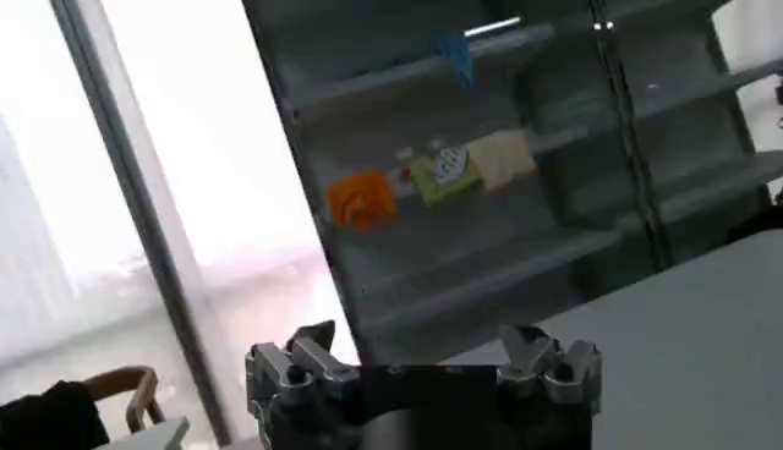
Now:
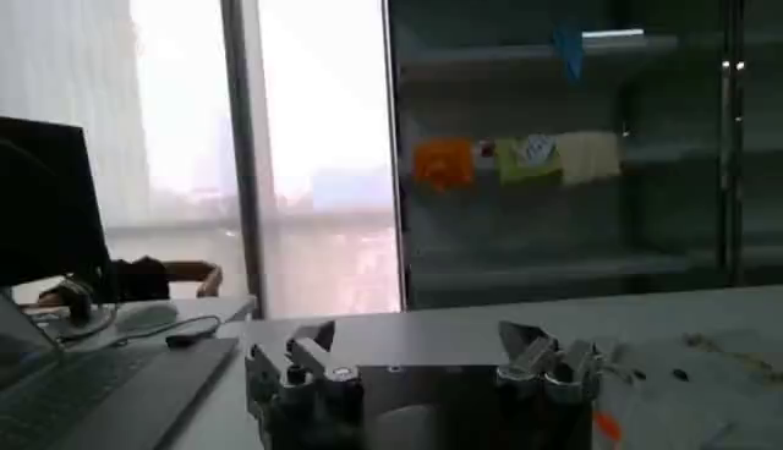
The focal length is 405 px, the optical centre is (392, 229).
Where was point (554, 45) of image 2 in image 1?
[442, 57]
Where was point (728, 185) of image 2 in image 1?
[632, 151]
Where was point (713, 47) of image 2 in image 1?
[586, 27]
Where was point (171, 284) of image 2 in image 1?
[99, 403]
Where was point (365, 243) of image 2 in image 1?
[303, 295]
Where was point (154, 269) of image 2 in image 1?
[76, 394]
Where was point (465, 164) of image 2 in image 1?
[385, 196]
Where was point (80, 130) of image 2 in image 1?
out of view
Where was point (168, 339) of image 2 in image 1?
out of view
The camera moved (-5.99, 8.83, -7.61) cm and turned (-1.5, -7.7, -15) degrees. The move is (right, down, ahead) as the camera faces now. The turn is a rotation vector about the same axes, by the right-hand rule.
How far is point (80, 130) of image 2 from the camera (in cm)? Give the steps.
In image 1: out of view, so can't triangulate
Depth by eye: about 90.2 cm
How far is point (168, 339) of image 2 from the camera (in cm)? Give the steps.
In image 1: out of view, so can't triangulate
Depth by eye: about 60.1 cm
